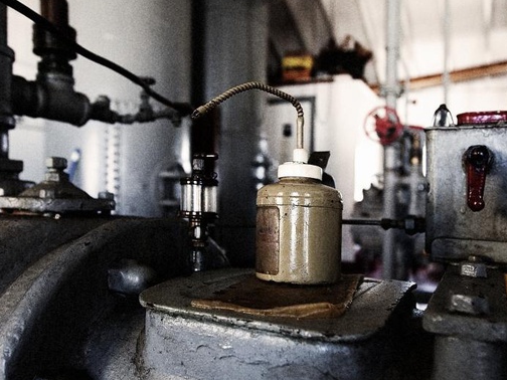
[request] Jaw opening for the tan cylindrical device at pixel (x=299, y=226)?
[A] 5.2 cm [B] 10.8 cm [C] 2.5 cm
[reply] B
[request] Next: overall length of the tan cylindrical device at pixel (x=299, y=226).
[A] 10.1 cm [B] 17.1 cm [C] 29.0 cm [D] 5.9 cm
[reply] B
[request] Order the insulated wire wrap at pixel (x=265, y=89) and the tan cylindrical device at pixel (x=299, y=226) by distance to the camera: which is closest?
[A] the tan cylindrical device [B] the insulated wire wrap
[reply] A
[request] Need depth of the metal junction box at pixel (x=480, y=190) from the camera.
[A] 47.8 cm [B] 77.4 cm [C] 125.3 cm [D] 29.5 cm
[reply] B
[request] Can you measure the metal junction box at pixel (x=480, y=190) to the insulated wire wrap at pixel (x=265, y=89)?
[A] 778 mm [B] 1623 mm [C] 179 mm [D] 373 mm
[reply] D
